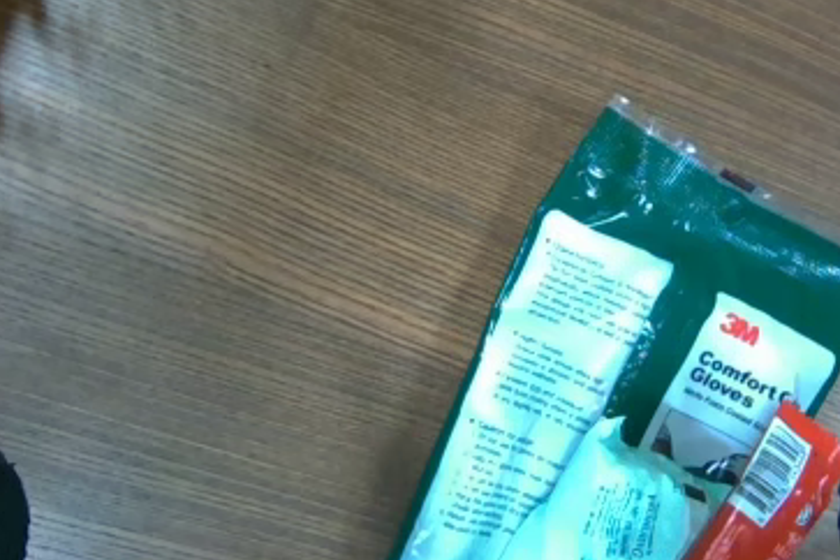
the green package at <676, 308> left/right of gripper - right
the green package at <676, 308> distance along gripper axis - 160 mm
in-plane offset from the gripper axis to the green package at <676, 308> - 82 mm right, 74 mm down
